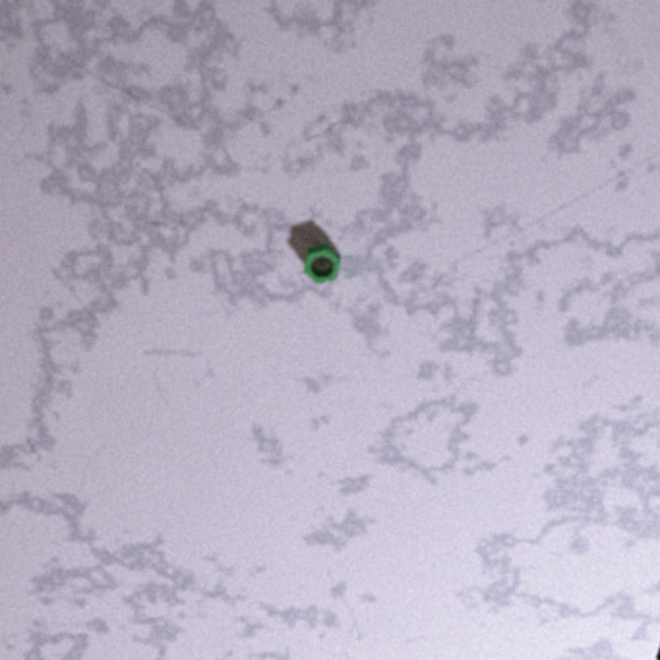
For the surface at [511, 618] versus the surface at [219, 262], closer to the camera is the surface at [219, 262].
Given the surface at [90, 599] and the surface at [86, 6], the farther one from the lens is the surface at [90, 599].
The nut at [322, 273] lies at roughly 26.4 cm from the camera.
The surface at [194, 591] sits 33.1 cm from the camera.
